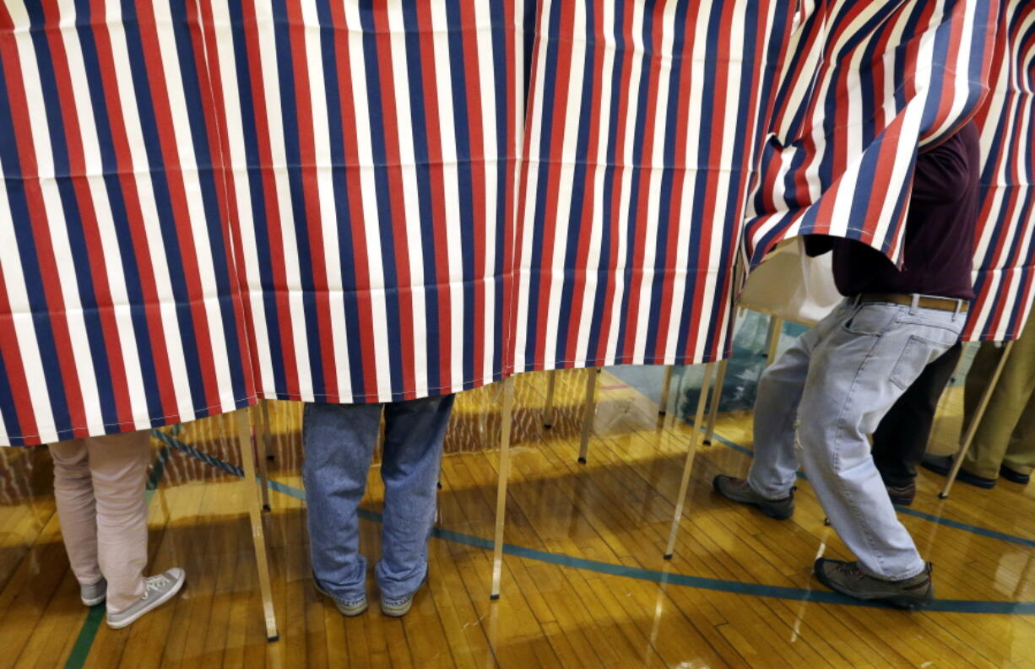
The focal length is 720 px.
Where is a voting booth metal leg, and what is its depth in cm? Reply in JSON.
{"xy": [257, 520], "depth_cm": 155.8}
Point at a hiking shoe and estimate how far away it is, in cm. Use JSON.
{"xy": [875, 585], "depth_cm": 187.7}
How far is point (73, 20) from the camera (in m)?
1.214
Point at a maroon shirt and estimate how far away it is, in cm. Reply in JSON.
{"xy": [923, 230], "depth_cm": 166.9}
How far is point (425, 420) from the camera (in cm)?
162.3
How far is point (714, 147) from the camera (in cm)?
165.6
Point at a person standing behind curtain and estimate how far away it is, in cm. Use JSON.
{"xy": [869, 379], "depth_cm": 173.9}
